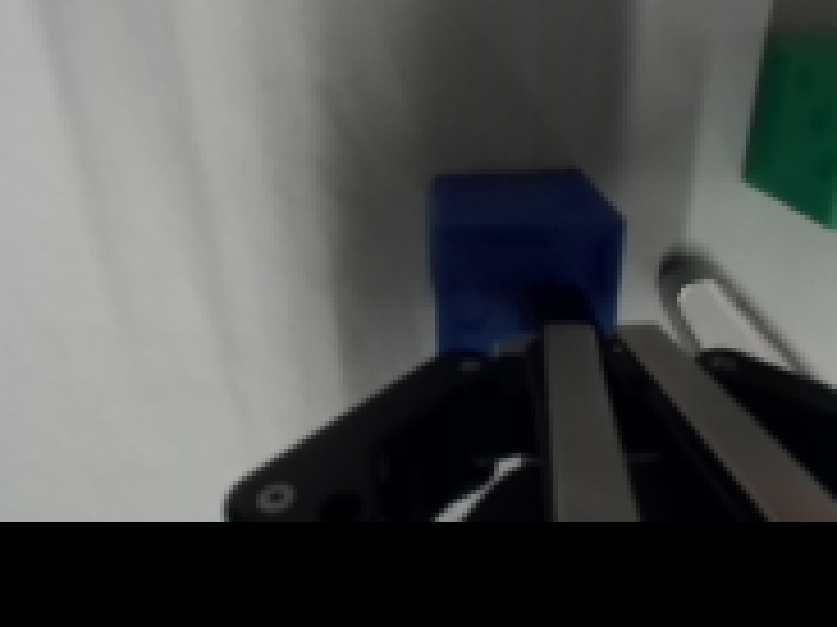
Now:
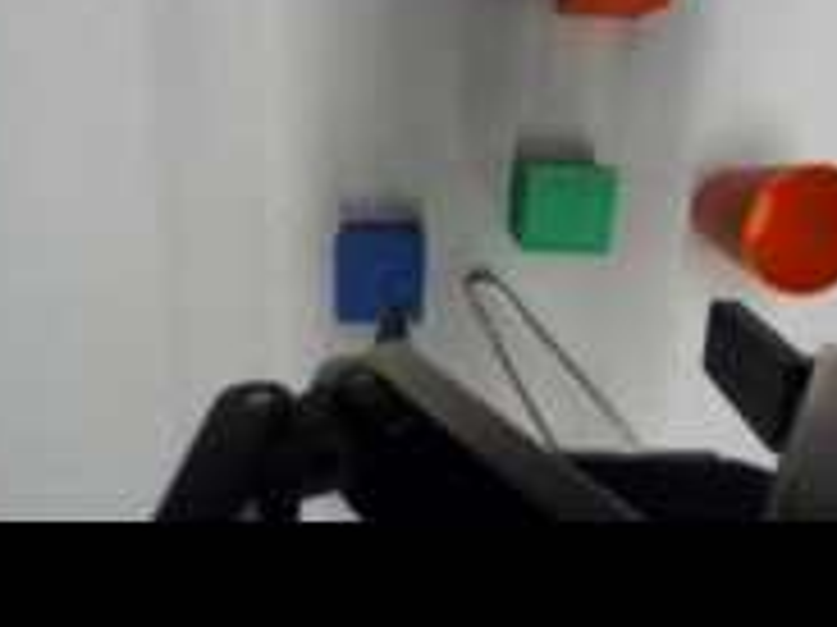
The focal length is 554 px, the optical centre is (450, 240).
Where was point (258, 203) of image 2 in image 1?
[276, 149]
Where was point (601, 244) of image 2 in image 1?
out of view
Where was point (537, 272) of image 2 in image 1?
[788, 251]
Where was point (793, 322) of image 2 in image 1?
out of view
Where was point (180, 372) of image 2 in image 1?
[179, 434]
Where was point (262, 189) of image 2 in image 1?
[282, 123]
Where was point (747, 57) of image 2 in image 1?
out of view
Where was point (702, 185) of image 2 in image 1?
out of view
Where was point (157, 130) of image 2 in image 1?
[69, 15]
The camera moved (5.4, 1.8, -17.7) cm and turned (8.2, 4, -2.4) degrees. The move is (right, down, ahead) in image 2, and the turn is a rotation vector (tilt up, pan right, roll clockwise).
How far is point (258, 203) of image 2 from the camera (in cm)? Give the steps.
Same point in image 1: (276, 149)
Lens distortion: small
Without the rotation = (276, 149) rotated by (-8.2, -4, 2.4) degrees = (238, 220)
Parallax in x = 238 - 258 = -20 px
Pixels from centre = 238 - 450 = -212 px
Depth = (focal length * move right - pixels from centre * move ahead) / parallax = (554 * 5.4 - (-212) * (-17.7)) / (-20) = (2991.6 - 3752.4) / (-20) = -760.8 / (-20) = 38.0 cm
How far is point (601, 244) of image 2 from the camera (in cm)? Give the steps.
Same point in image 1: out of view, so can't triangulate
Estimated depth ~ 34.6 cm
